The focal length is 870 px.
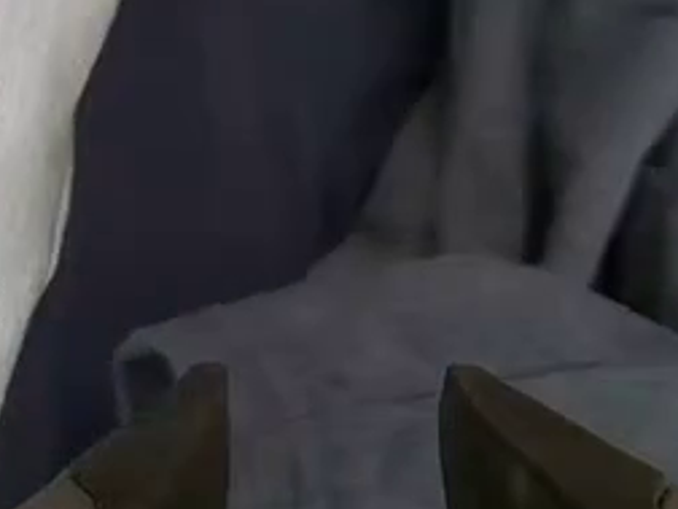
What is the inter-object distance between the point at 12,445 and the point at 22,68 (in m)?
0.087

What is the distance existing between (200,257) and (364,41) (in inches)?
3.21

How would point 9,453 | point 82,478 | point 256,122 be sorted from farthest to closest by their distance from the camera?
point 256,122, point 9,453, point 82,478

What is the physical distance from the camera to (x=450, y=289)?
0.194m

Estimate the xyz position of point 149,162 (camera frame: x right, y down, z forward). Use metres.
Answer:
(-0.044, -0.021, 0.196)

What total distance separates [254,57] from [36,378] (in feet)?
0.318

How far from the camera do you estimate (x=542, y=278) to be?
0.677ft

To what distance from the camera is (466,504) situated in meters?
0.095

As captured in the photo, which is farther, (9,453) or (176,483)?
(9,453)

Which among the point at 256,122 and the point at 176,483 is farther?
the point at 256,122

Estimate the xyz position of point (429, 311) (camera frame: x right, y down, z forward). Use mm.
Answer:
(18, 12, 189)

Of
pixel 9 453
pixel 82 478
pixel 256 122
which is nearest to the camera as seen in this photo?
pixel 82 478

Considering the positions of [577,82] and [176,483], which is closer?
[176,483]

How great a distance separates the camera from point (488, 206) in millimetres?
223

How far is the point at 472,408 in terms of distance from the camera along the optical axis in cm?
9.3

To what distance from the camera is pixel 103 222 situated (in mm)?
186

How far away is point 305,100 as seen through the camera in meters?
0.221

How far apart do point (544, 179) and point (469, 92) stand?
2.9cm

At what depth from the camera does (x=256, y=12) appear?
223mm

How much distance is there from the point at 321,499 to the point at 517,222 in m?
0.093

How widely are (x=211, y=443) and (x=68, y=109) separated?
0.138 meters

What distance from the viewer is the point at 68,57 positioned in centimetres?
20.5

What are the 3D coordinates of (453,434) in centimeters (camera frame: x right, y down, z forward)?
(1.2, 2.0, 9.9)
